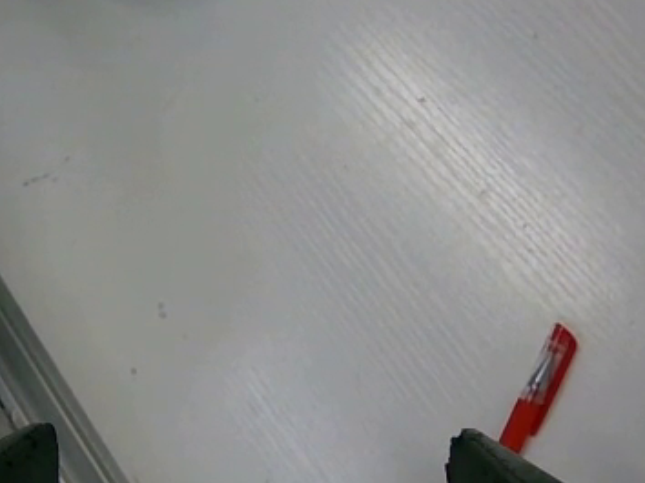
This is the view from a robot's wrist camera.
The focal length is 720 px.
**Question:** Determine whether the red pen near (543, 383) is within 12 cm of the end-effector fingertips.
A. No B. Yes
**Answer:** A

